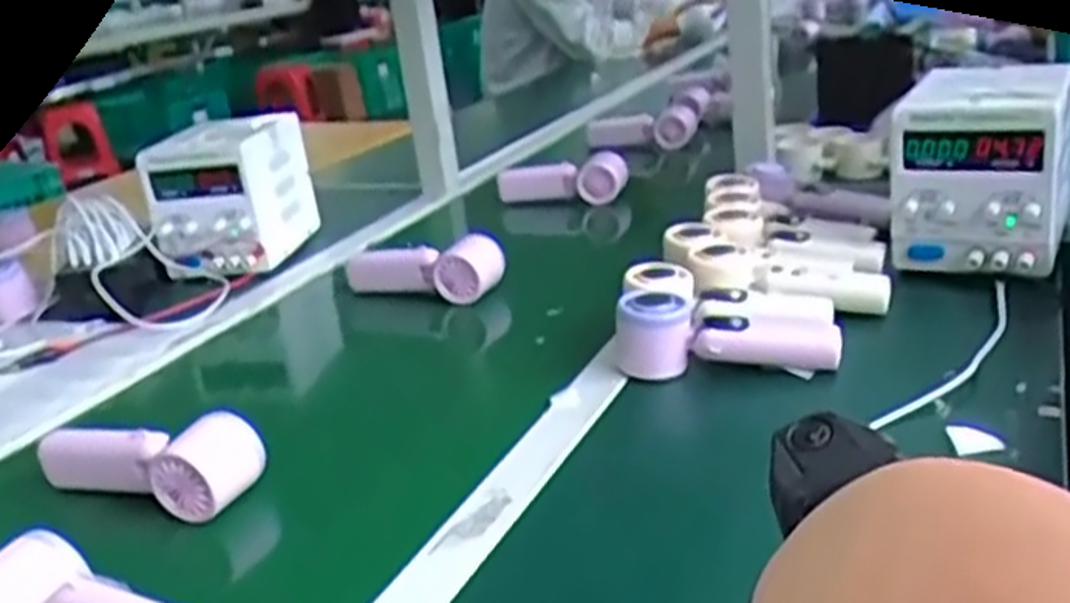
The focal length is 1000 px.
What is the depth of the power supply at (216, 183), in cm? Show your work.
Edge pixels: (143, 193), (316, 193)
Physical size ~ 20.5 cm
Apparent size = 316 - 143 = 173 px
Depth = focal length * physical size / apparent size = 1000 * 20.5 / 173 = 118.5 cm
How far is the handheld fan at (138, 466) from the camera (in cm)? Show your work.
Edge pixels: (44, 476), (266, 450)
Physical size ~ 15.4 cm
Apparent size = sqrt((266 - 44)**2 + (476 - 450)**2) = 224 px
Depth = focal length * physical size / apparent size = 1000 * 15.4 / 224 = 68.8 cm
